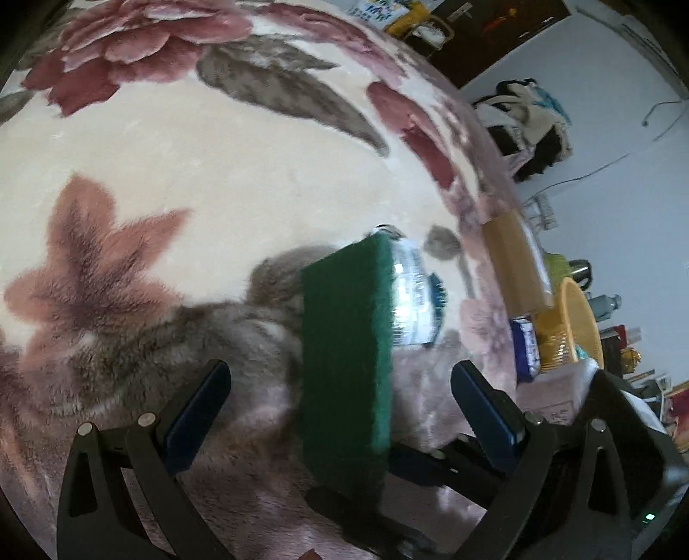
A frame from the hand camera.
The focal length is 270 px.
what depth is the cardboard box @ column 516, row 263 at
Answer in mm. Approx. 366 millimetres.
